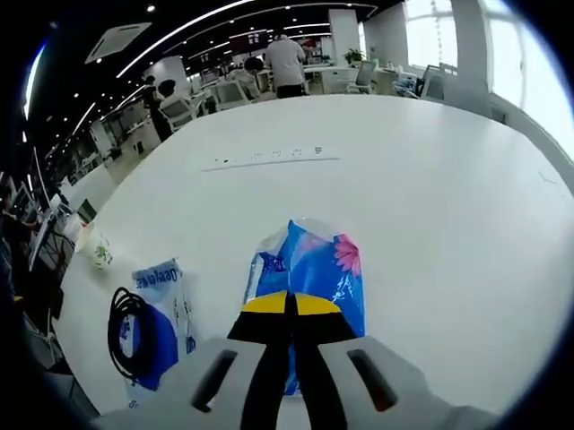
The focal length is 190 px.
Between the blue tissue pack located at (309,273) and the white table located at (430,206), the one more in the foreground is the blue tissue pack.
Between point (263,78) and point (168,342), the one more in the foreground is point (168,342).
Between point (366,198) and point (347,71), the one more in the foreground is point (366,198).
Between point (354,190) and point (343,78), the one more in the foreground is point (354,190).
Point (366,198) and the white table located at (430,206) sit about 99 millimetres from each other.
